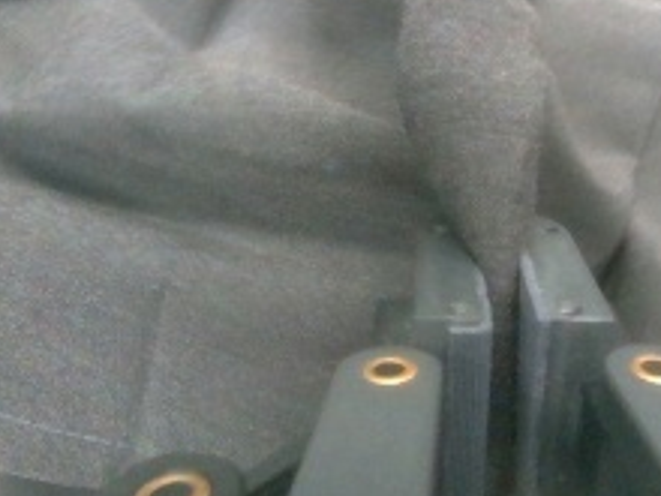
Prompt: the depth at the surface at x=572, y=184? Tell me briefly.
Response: I'd estimate 14.6 cm.

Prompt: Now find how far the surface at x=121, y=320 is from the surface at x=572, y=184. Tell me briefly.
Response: approx 10.1 cm

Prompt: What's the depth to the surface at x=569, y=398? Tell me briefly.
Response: Roughly 7.5 cm from the viewpoint.

